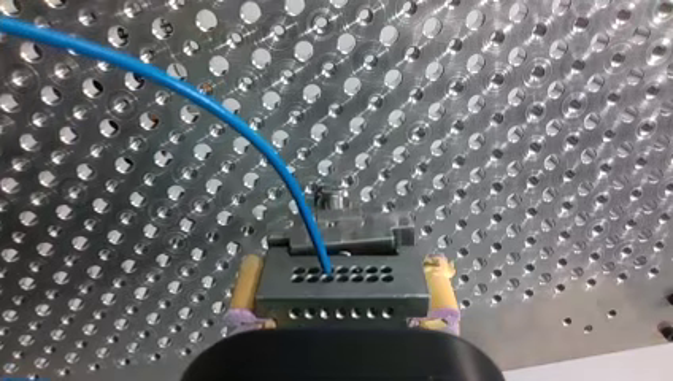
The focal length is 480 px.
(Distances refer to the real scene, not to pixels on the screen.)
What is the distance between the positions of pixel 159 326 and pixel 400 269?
219 mm

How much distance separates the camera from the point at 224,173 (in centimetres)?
24.8

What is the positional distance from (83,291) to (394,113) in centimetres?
20.4

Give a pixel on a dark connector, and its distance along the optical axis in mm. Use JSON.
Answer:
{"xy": [342, 288], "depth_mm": 117}

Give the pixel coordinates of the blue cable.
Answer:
[200, 99]

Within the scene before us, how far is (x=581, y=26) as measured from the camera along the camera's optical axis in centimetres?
22.5

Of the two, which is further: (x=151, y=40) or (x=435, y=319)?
(x=151, y=40)

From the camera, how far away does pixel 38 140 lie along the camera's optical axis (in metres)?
0.233

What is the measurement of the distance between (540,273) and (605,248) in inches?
1.59

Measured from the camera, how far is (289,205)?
0.259m

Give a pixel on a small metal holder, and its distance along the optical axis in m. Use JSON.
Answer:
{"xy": [337, 230], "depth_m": 0.135}

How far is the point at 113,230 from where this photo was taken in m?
0.260

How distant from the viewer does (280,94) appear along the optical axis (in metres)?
0.230

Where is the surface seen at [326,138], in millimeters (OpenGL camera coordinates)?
(-6, 33, -243)

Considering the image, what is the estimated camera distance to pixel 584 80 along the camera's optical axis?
0.237 meters

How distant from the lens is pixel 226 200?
0.839 feet

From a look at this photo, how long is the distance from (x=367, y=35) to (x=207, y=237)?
5.39 inches

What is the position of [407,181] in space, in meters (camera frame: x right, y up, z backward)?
(0.037, 0.012, -0.258)

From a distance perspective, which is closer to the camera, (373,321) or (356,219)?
(373,321)
